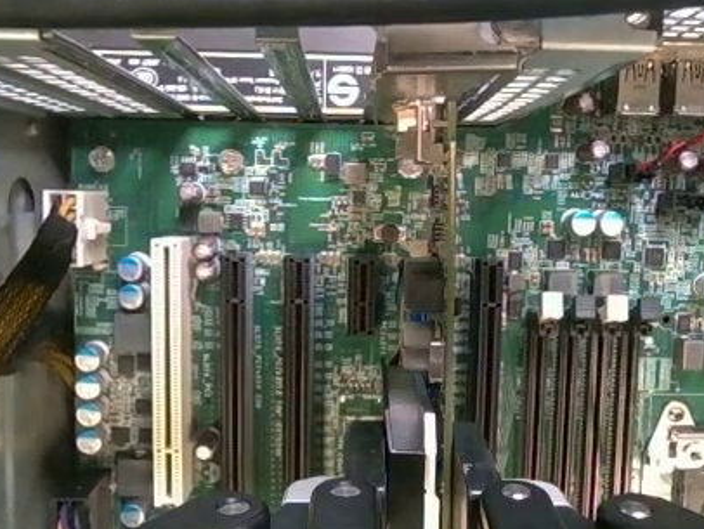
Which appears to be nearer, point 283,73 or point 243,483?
point 283,73

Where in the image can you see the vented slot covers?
(184, 78)

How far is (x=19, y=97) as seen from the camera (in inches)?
6.86

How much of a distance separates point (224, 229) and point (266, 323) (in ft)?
0.11

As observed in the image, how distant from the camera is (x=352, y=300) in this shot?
0.22 m

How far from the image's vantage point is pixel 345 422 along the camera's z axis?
22.9 cm

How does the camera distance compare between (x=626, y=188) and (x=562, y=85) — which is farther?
(x=626, y=188)

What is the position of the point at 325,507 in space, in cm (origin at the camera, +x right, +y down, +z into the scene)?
(-0.4, 3.8, 10.8)

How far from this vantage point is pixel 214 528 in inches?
3.92

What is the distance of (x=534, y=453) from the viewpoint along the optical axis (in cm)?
22.8

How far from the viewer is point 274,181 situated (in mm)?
224

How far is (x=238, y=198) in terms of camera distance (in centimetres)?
22.4

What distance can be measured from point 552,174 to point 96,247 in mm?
148

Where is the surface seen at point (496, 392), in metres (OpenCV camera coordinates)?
(0.048, 0.042, 0.223)

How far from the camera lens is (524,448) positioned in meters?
0.23

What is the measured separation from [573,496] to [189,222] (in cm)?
15.8

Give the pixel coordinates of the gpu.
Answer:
(411, 365)

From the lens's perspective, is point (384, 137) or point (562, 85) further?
point (384, 137)

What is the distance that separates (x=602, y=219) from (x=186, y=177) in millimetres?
135
